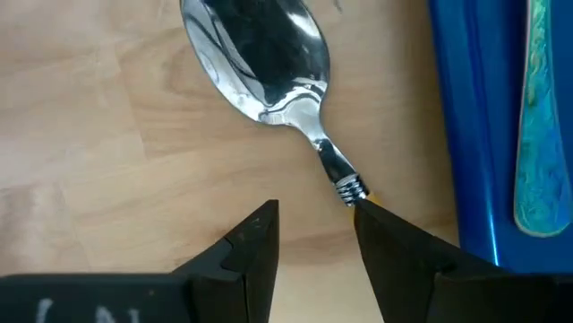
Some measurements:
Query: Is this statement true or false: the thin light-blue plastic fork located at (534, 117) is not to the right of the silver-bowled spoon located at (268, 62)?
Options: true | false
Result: false
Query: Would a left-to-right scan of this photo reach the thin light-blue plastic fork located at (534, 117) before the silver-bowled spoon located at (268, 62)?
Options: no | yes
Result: no
